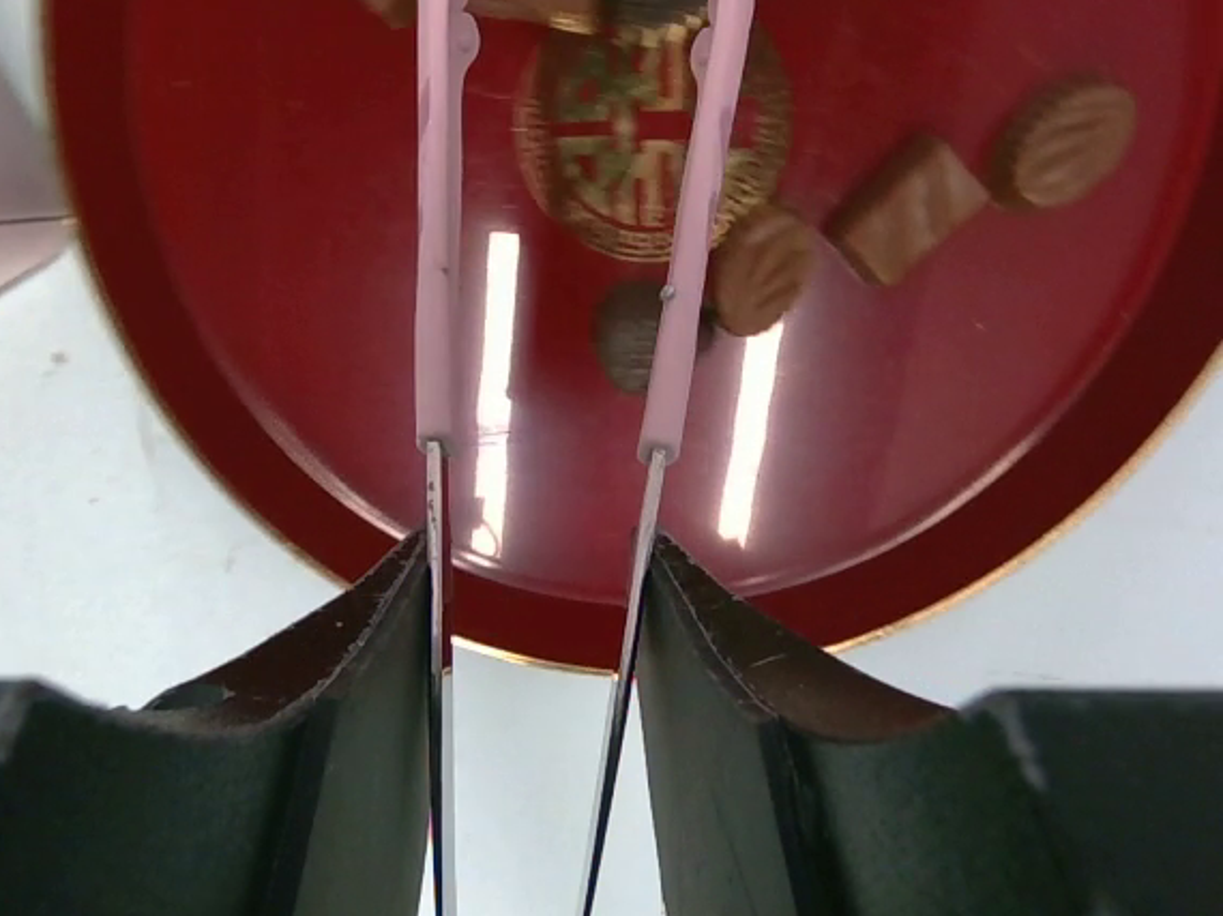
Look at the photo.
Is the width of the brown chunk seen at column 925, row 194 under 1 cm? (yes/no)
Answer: no
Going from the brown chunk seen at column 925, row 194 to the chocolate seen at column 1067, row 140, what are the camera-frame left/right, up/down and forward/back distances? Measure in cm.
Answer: right by 3.2, then up by 1.2, then back by 0.4
